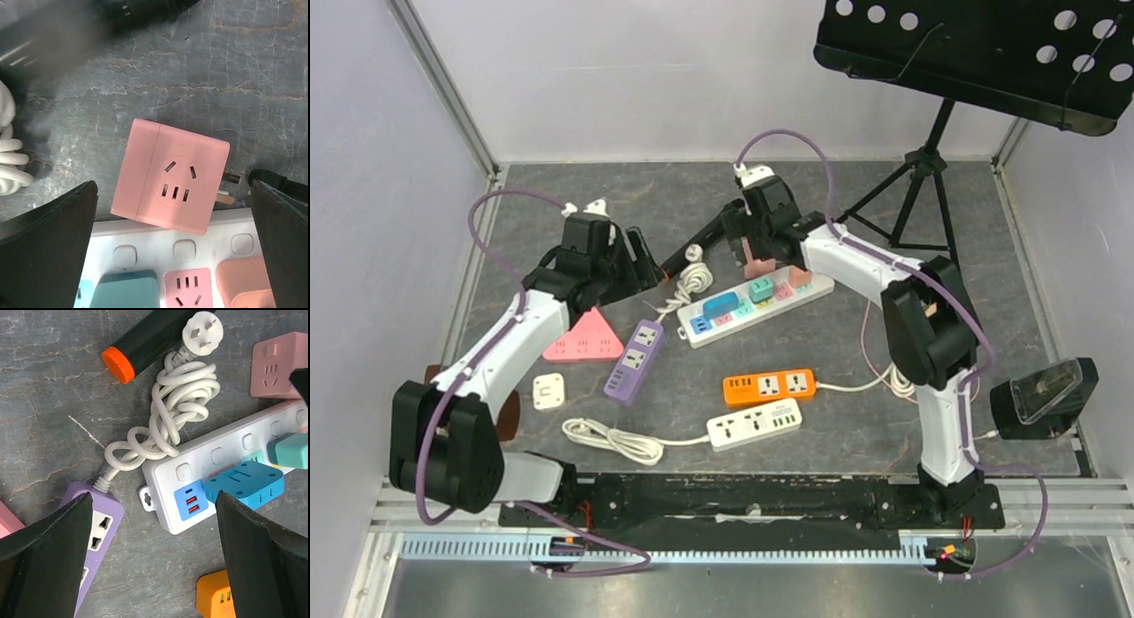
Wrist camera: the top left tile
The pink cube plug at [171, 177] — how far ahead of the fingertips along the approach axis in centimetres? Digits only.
1.0
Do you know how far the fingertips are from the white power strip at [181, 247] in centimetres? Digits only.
6.6
